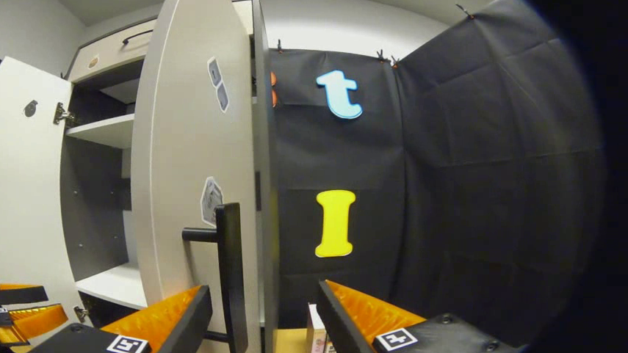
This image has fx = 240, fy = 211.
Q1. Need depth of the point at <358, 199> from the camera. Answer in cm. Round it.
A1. 103 cm

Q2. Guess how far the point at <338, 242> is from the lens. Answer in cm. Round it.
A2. 100 cm

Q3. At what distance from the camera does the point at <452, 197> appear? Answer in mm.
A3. 814 mm

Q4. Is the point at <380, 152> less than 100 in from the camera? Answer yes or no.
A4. yes

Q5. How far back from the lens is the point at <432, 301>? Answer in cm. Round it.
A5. 79 cm

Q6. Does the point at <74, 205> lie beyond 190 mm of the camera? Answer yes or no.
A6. yes

